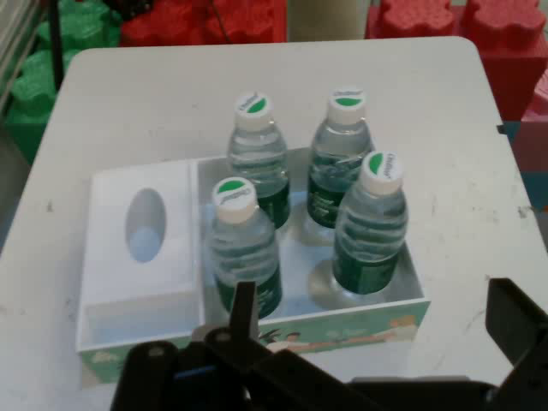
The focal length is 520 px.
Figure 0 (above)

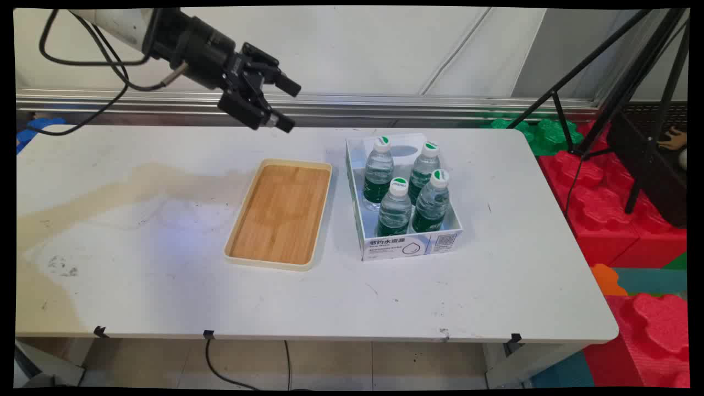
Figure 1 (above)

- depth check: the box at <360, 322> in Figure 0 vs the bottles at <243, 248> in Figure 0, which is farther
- That's the box.
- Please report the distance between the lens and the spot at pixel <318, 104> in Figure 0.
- 700 millimetres.
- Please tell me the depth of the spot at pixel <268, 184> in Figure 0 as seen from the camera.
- The spot at pixel <268, 184> in Figure 0 sits about 481 millimetres away.
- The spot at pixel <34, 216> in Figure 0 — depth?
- The camera is 609 millimetres from the spot at pixel <34, 216> in Figure 0.
